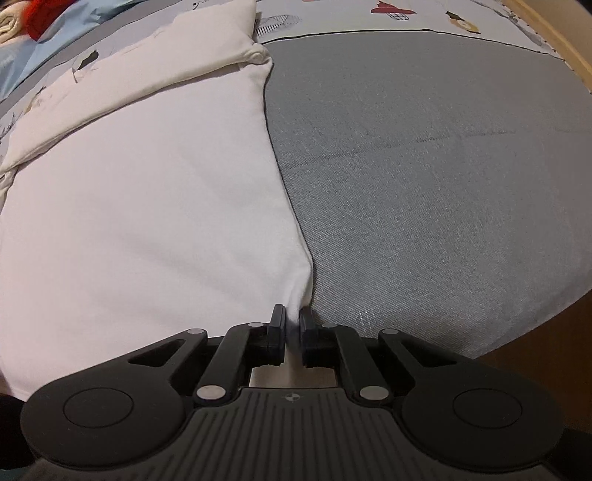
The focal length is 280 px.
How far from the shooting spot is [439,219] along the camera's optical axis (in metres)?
0.185

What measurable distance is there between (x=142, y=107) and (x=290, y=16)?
0.788 ft

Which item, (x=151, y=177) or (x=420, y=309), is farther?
(x=151, y=177)

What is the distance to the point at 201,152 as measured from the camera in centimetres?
21.7

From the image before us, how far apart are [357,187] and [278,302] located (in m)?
0.101

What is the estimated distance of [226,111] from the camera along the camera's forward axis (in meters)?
0.230

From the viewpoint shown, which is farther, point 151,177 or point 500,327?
point 151,177

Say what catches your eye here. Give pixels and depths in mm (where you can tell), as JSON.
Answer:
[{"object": "white garment", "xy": [148, 192], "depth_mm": 211}, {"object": "grey woven cloth", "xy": [444, 167], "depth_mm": 198}, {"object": "folded band", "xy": [140, 66]}]

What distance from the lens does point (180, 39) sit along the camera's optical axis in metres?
0.286

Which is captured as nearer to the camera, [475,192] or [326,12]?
[475,192]

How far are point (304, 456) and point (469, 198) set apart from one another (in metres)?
0.218

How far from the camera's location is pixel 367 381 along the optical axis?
2.42 inches

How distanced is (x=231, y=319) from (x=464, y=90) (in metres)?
0.320

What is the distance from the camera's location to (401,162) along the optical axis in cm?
20.2

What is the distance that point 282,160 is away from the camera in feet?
0.693

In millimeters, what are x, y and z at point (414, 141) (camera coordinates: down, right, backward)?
(-90, 103, -208)

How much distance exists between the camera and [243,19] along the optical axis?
0.872 ft

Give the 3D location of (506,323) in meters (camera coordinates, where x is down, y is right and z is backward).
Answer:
(0.057, 0.159, -0.156)
